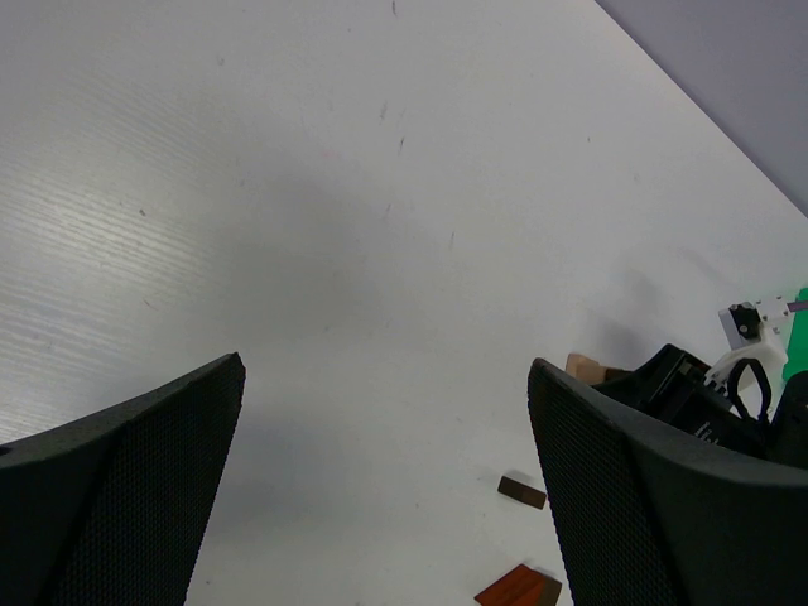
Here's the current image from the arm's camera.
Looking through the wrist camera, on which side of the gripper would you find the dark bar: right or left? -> Right
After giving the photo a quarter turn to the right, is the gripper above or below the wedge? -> Above
